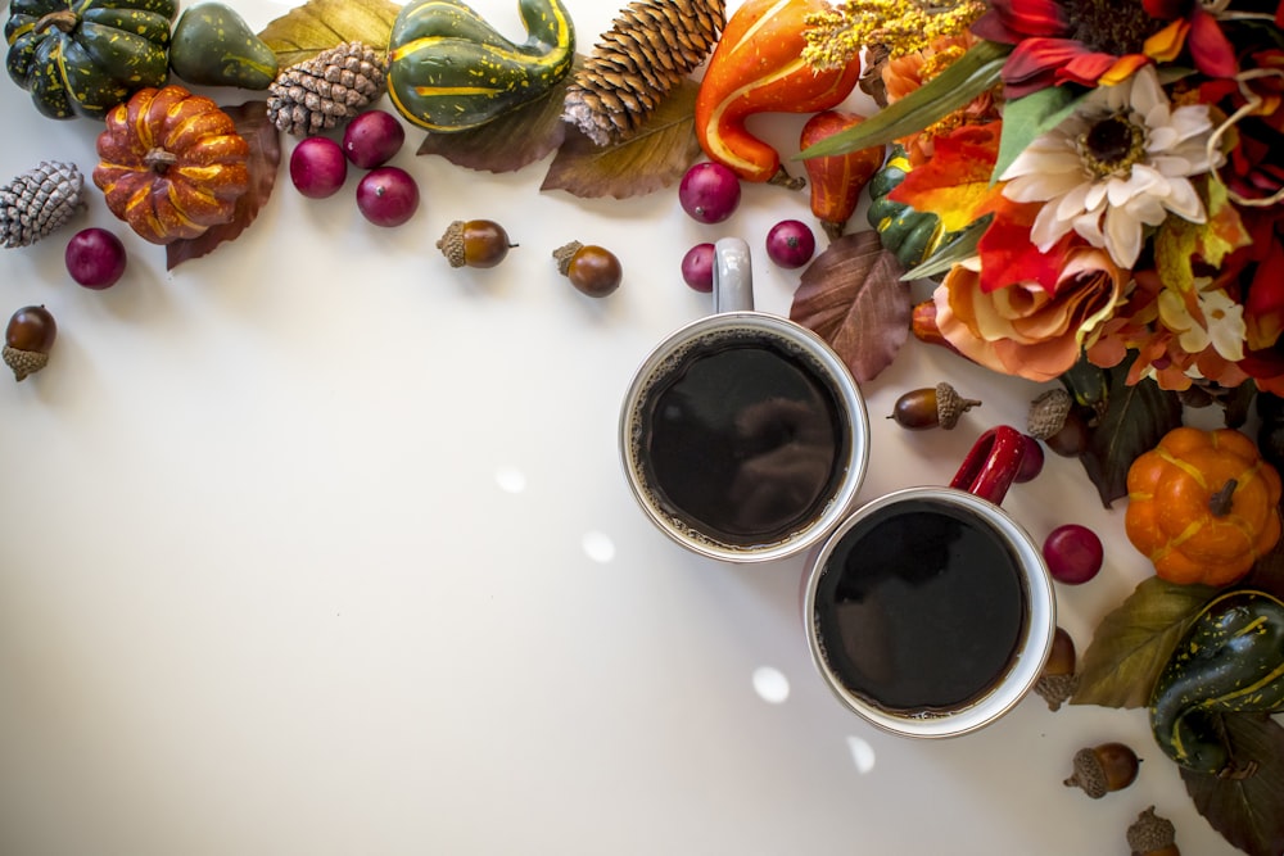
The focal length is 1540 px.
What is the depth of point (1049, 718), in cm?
61.8
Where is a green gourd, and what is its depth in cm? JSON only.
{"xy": [900, 216], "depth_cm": 59.7}
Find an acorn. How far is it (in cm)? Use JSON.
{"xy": [931, 408], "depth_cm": 60.4}
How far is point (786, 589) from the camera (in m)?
0.617
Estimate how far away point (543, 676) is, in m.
0.620
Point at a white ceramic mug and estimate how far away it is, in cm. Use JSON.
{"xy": [742, 428], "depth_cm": 58.4}
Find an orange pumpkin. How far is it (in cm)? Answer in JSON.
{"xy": [171, 164], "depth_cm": 60.8}
